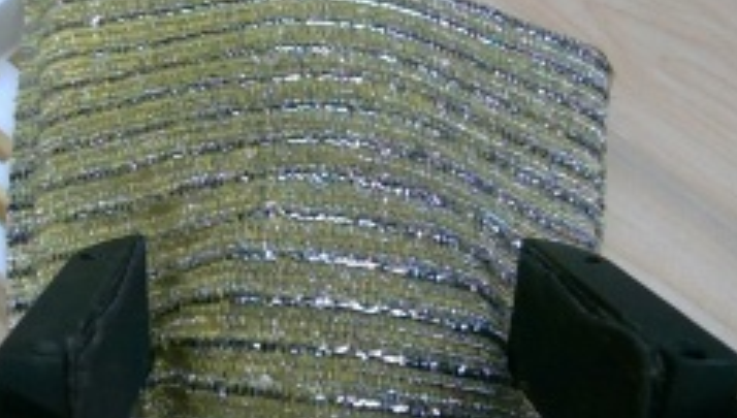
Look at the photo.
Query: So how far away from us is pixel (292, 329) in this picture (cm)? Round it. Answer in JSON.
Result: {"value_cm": 10}
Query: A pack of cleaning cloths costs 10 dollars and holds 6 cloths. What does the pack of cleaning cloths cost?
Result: 10 dollars
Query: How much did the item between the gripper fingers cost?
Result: The photo doesn't show what it cost, so I can't tell.
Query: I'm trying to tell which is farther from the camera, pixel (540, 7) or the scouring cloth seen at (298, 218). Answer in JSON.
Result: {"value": "pixel (540, 7)"}
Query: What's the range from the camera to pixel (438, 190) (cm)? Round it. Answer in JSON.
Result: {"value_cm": 11}
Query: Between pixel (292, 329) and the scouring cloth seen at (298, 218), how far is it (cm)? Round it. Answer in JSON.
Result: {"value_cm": 2}
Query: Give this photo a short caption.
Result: Striped, glittery cloth between black gripper fingers
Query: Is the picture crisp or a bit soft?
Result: The picture is a bit soft and blurry, with little fine detail.
